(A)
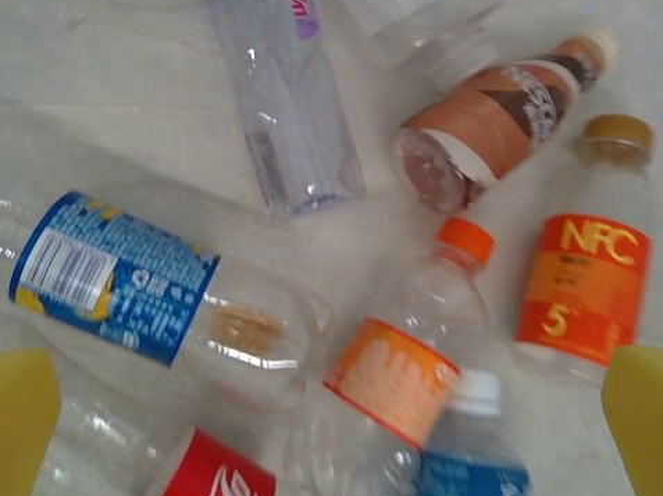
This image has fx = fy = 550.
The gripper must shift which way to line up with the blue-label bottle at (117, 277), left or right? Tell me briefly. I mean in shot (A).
From what I can see, left.

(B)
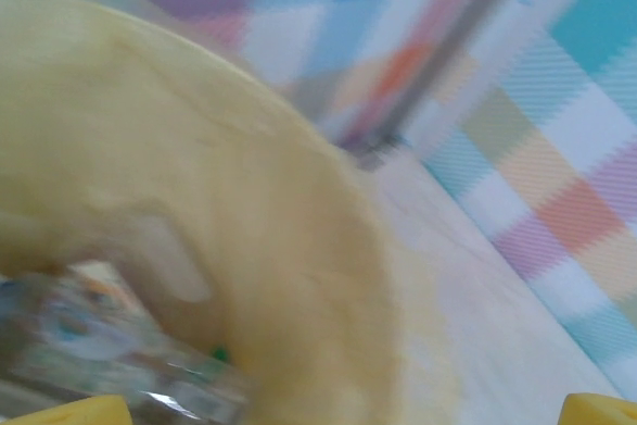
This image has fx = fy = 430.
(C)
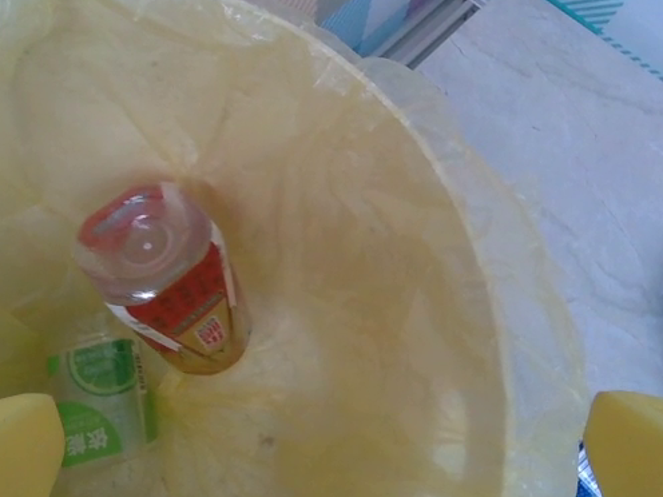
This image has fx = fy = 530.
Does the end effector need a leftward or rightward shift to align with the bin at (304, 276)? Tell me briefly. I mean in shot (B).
Confirmed: left.

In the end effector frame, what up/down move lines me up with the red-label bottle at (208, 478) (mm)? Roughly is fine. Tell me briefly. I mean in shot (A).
Nudge it 146 mm down.

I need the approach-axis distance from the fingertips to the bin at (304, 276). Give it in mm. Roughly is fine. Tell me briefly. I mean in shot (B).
About 139 mm, forward only.

